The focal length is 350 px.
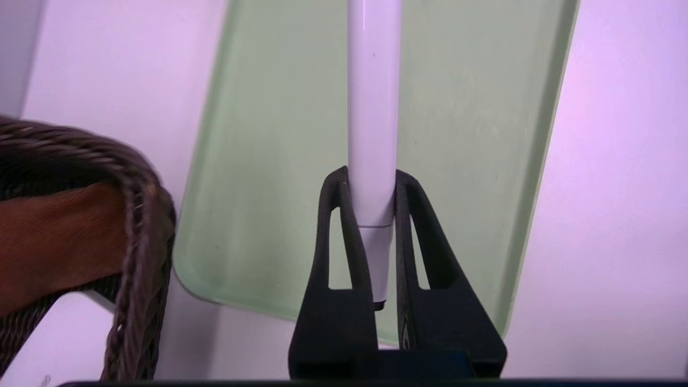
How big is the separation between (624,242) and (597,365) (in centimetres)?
9.8

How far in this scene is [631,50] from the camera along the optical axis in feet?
0.89

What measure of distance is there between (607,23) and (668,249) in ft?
0.60

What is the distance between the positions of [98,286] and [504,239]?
0.32m

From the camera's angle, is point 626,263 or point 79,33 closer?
point 626,263

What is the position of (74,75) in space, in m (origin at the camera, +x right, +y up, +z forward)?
(-0.227, 0.099, 0.293)

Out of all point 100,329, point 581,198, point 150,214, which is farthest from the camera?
point 581,198

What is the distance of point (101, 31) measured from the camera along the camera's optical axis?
0.29 meters

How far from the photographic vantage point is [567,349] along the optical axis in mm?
267

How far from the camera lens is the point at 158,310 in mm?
268

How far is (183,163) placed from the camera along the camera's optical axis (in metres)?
0.29

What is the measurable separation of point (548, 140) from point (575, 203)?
0.05 meters

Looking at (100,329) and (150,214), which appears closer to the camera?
(150,214)

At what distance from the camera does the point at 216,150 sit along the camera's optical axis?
0.924ft

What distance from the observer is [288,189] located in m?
0.28

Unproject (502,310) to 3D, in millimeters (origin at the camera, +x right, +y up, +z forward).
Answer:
(126, -93, 268)

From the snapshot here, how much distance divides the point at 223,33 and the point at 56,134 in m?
0.14

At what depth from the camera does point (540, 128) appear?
0.27 meters

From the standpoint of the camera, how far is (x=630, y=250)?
267mm

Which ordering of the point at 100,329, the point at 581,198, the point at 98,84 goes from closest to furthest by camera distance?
the point at 100,329, the point at 581,198, the point at 98,84

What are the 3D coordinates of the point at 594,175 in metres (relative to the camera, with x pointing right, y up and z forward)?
(0.199, 0.012, 0.269)

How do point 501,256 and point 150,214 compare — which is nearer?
point 150,214

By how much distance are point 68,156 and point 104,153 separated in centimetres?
2.1
